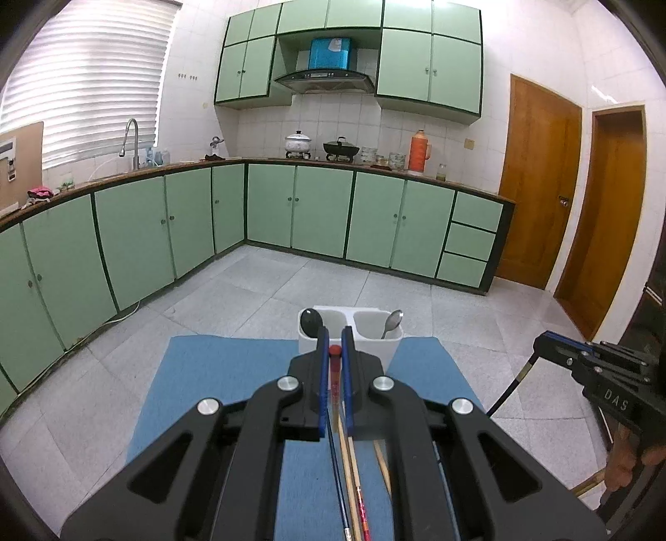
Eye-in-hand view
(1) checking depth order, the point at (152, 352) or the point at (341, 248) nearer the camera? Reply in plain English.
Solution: I'd say the point at (152, 352).
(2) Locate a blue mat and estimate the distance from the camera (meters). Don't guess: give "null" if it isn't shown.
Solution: (217, 375), 0.38 meters
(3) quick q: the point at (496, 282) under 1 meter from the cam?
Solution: No.
